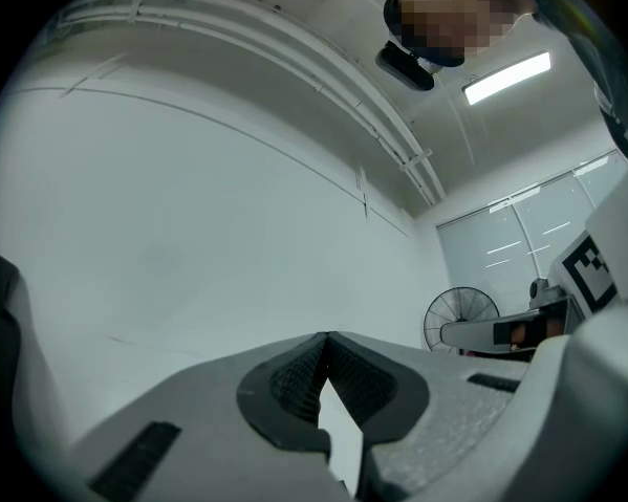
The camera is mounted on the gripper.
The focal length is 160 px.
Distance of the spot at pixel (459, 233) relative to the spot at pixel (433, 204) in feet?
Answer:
2.0 feet
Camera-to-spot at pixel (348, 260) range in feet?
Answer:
3.3 feet
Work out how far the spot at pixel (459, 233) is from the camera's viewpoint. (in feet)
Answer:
5.5 feet
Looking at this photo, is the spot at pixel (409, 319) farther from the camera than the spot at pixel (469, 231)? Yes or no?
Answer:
no
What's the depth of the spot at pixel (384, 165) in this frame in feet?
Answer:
7.1 feet
